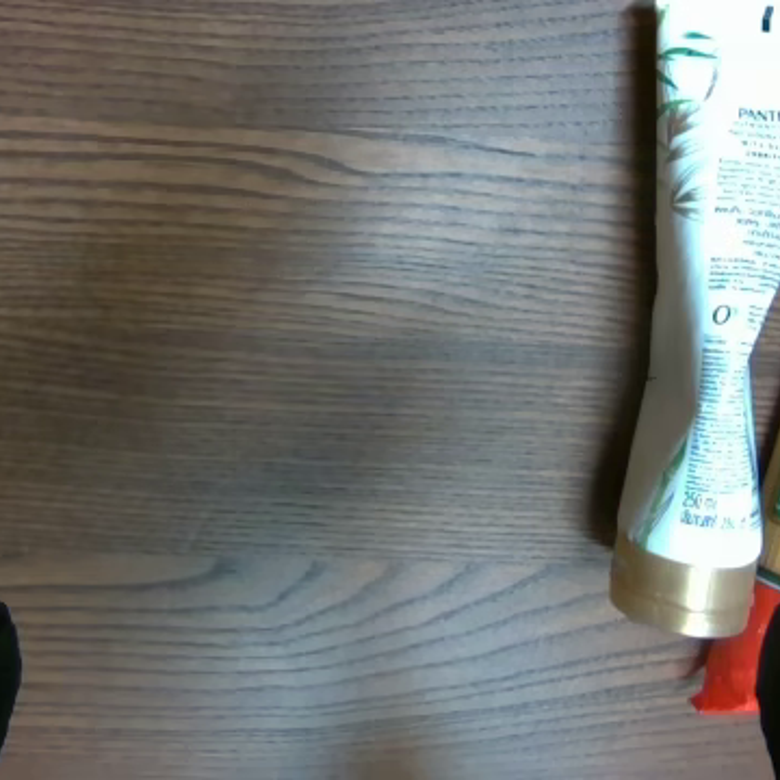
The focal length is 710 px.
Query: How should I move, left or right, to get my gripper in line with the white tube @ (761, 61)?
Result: Right.
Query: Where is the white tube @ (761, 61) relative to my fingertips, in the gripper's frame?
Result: Right by 0.123 m / up by 0.069 m / forward by 0.177 m.
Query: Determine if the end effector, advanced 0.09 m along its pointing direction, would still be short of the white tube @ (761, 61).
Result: Yes.
